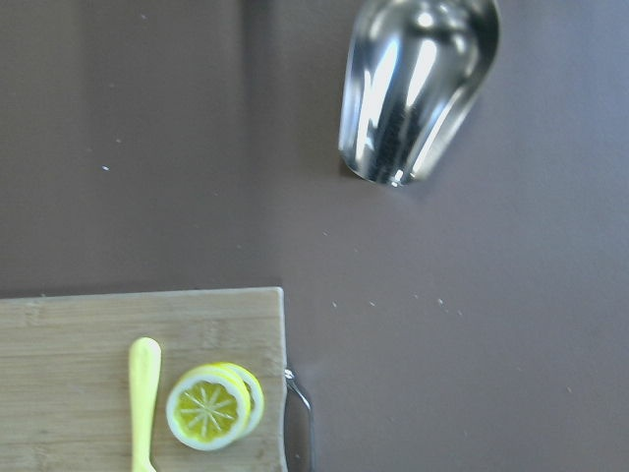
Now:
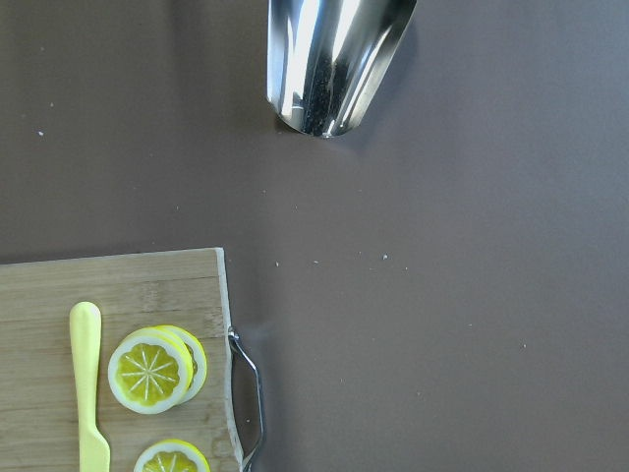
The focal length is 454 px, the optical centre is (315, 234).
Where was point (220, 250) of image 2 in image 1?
[280, 290]
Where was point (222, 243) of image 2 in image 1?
[282, 282]
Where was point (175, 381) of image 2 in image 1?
[233, 418]
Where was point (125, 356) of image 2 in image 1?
[184, 393]
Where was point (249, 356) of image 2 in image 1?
[303, 393]
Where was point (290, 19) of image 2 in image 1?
[368, 73]
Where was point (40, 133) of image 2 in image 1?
[105, 168]
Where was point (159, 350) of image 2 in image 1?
[219, 388]
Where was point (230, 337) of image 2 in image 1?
[286, 375]
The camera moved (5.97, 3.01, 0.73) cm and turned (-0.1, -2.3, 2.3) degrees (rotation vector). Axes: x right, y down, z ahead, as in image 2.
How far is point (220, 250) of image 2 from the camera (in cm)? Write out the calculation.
Match in image 1: (280, 290)
Lens distortion: small
With the camera's turn undone = (280, 290) rotated by (0.1, 2.3, -2.3) degrees = (301, 290)
Parallax in x = 301 - 220 = 81 px
Pixels from centre = 301 - 315 = -14 px
Depth = (focal length × move right - pixels from centre × move ahead) / parallax = (454 × 5.97 - (-14) × 0.73) / 81 = (2710.38 - (-10.22)) / 81 = 2720.6 / 81 = 33.6 cm
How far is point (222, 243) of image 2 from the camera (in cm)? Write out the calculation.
Match in image 1: (282, 282)
Lens distortion: small
With the camera's turn undone = (282, 282) rotated by (0.1, 2.3, -2.3) degrees = (302, 282)
Parallax in x = 302 - 222 = 80 px
Pixels from centre = 302 - 315 = -13 px
Depth = (focal length × move right - pixels from centre × move ahead) / parallax = (454 × 5.97 - (-13) × 0.73) / 80 = (2710.38 - (-9.49)) / 80 = 2719.87 / 80 = 34.0 cm
